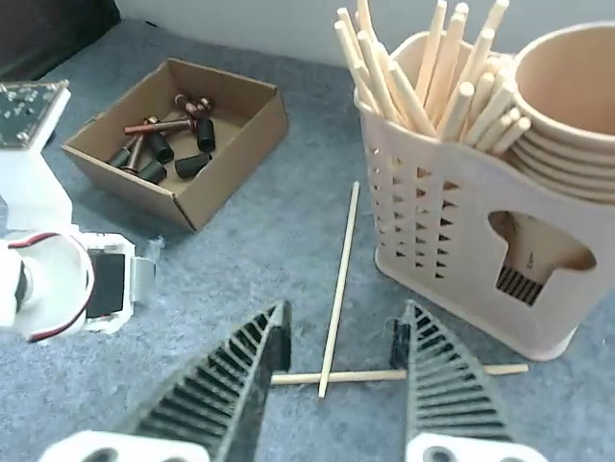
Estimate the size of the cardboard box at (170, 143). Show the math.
Real span ≈ 16.1 cm
Endpoints: (123, 197), (233, 74)
Apparent span = sqrt((233 - 123)^2 + (197 - 74)^2) = 165 px
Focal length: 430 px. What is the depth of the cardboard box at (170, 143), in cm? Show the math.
Depth = focal length * real span / apparent span = 430 * 16.1 / 165 = 42.0 cm
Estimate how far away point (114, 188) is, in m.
0.410
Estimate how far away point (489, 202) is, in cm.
20.2
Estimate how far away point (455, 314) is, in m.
0.303
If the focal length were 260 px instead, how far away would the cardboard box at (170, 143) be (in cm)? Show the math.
Depth = focal length * real span / apparent span = 260 * 16.1 / 165 = 25.4 cm
